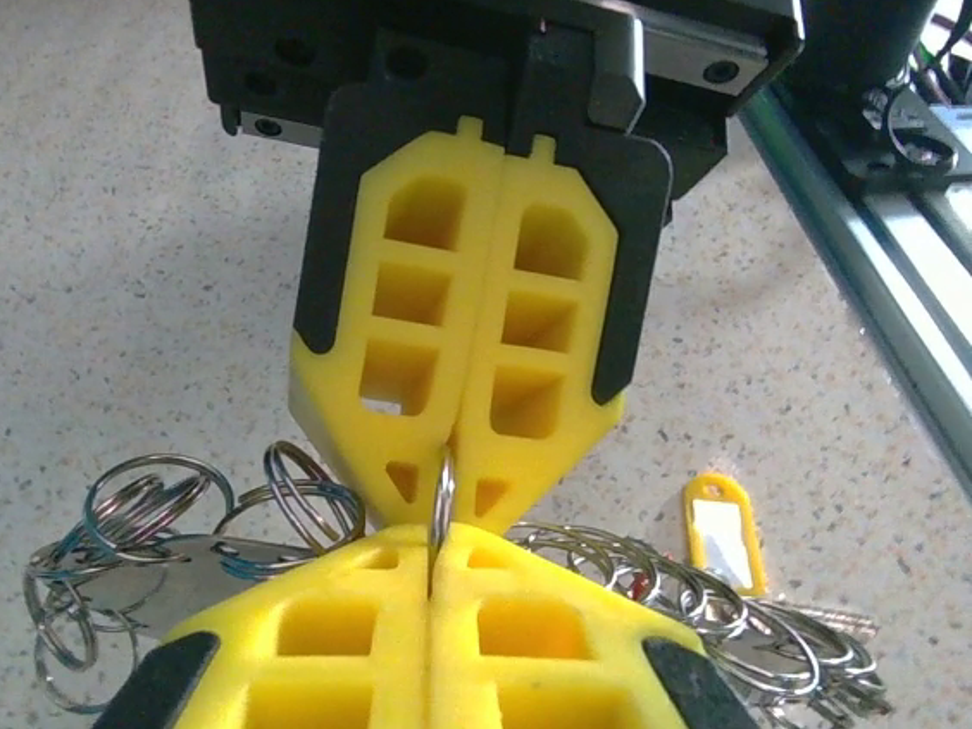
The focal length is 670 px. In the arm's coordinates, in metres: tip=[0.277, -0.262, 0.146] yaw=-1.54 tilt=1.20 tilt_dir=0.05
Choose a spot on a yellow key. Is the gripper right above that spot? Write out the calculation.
Yellow key: pixel (722, 531)
Going straight down, the gripper lands: below the image
Error right in the image ≈ 0.094 m
Error up in the image ≈ 0.061 m
Image right, in the arm's axes = (cos(yaw), sin(yaw)) = (cos(-1.54), sin(-1.54)) = (0.031, -1.000)
Image up, in the arm's axes = (-sin(yaw), cos(yaw)) = (1.000, 0.031)
Move = error right × image right + error up × image up = 0.094 × (0.031, -1.000) + 0.061 × (1.000, 0.031) = (0.064, -0.092) m
Goal = tip + move = (0.277, -0.262) + (0.064, -0.092) = (0.341, -0.354) m
Distance to move = √(0.064² + (-0.092)²) = 0.112 m
Lined up (within 0.02 m)? 0.112 ≥ 0.02, so no
